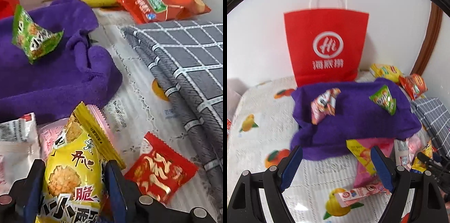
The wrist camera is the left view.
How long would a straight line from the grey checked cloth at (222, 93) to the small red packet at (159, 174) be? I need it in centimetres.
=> 11.2 cm
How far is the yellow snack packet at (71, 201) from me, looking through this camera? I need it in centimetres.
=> 8.6 cm
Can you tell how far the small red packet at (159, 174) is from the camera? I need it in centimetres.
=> 13.0 cm
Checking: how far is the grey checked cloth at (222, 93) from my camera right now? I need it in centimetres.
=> 17.0 cm
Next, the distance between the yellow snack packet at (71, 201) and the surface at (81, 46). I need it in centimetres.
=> 16.0 cm
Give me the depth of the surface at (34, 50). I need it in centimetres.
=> 20.5 cm
